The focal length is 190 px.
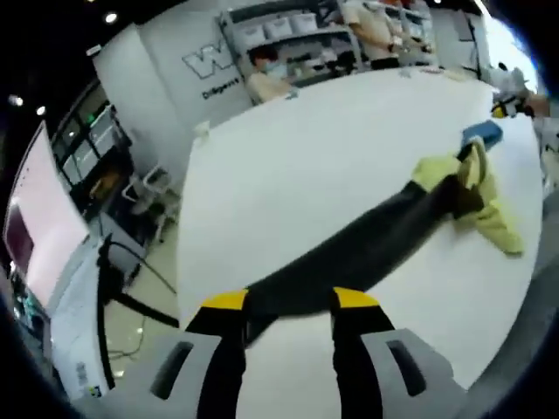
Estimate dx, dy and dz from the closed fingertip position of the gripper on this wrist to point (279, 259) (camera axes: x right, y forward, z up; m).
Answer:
(-0.004, 0.116, -0.016)

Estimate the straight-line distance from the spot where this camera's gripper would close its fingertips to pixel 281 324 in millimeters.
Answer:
98

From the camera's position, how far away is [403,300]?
0.154 m

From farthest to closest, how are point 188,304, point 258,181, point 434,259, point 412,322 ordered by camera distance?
point 258,181 → point 188,304 → point 434,259 → point 412,322

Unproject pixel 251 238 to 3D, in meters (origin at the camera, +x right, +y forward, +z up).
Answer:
(-0.049, 0.278, -0.045)

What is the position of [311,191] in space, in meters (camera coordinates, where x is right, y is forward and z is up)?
(0.046, 0.308, 0.030)

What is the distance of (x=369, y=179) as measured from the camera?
0.289 meters

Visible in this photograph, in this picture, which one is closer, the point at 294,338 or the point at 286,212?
the point at 294,338

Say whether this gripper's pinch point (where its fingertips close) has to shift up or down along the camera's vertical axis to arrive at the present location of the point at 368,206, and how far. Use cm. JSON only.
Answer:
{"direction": "up", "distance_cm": 5.5}

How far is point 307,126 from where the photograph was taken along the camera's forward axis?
1.621 ft

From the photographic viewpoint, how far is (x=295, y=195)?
0.314 metres

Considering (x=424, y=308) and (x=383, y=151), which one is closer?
(x=424, y=308)

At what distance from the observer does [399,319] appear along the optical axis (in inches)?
5.61

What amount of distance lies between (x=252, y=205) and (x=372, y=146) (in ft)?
0.912

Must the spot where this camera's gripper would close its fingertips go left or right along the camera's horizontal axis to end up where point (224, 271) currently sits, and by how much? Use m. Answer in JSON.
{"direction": "left", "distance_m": 0.084}

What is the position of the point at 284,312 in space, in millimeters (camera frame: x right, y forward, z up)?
(0, 181, -114)

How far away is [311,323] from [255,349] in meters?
0.072

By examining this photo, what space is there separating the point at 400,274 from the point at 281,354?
16.2 cm

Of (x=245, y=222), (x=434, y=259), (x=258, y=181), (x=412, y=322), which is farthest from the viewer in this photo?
(x=258, y=181)

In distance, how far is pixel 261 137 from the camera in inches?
20.63

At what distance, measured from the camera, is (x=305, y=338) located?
0.534ft

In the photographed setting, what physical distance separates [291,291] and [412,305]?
14.2cm

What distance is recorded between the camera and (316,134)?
1.447 ft

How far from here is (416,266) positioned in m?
0.173

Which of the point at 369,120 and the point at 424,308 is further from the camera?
the point at 369,120

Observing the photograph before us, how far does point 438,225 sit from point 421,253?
0.166ft

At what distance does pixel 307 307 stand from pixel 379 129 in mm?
426
